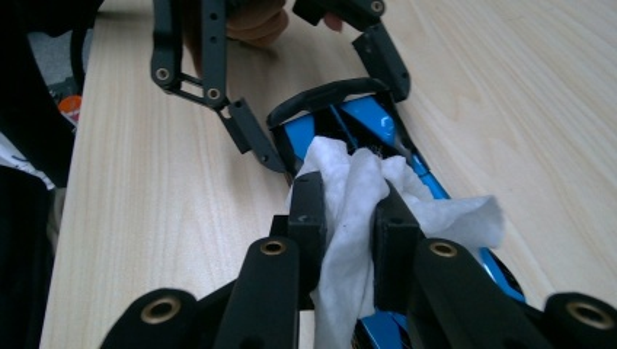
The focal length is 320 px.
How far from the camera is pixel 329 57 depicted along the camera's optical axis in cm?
23.2

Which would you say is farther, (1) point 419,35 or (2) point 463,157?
(1) point 419,35

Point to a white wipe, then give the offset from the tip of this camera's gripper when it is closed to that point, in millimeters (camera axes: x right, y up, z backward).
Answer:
(349,181), offset (3, 5, 26)

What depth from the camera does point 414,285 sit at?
64mm

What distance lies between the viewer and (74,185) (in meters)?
0.19

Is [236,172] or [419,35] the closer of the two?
[236,172]

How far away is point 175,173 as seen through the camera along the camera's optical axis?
0.19m

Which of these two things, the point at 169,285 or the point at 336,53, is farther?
the point at 336,53

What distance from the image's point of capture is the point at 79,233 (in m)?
0.17

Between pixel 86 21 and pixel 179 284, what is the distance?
0.877 ft

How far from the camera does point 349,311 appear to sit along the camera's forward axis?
0.263 ft

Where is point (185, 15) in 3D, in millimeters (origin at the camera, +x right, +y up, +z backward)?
(-58, 76, -150)

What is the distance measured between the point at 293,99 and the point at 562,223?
0.15m

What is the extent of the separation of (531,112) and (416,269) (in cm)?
18.3

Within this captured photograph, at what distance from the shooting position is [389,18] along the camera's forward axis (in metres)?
0.25

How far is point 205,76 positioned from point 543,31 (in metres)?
0.24

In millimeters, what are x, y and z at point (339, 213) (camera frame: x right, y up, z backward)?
(9, -10, -86)

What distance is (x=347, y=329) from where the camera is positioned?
3.09 inches
